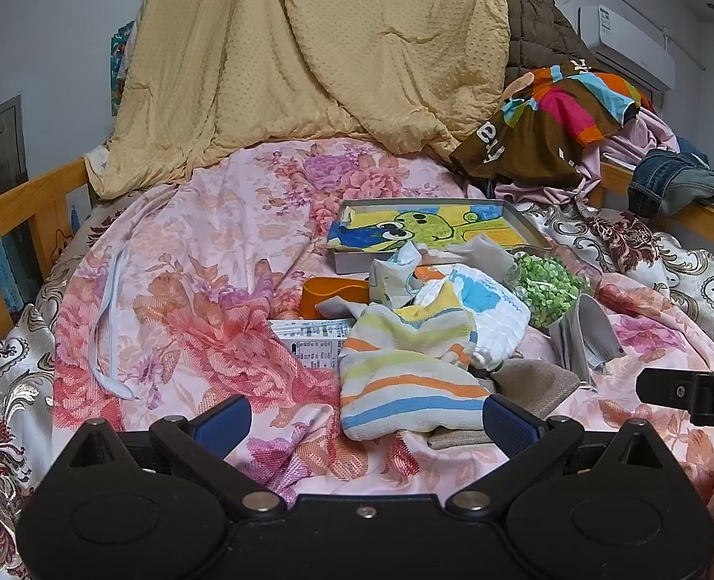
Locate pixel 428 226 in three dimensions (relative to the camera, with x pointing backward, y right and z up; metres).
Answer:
(-0.692, 0.140, 0.126)

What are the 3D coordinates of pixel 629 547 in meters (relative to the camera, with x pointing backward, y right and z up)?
(-0.034, 0.045, -0.041)

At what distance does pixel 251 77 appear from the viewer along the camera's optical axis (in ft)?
2.758

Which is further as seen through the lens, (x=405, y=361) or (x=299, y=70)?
(x=299, y=70)

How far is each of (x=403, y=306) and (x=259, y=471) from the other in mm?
236

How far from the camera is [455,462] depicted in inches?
7.70

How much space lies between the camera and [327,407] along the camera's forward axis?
0.250m

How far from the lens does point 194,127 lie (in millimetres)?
824

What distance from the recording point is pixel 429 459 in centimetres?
20.0

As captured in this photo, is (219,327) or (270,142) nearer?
(219,327)

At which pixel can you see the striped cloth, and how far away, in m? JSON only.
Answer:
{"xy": [401, 379], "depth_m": 0.251}

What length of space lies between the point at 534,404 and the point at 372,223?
0.542 m

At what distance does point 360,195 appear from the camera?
2.563ft

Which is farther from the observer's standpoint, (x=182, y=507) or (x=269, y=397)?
(x=269, y=397)

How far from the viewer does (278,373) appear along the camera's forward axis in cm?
29.7

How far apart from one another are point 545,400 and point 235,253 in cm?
43.0

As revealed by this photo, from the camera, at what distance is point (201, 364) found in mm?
261

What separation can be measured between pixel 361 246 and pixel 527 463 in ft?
1.869

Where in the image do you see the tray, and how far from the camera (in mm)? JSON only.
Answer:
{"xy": [358, 264], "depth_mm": 541}
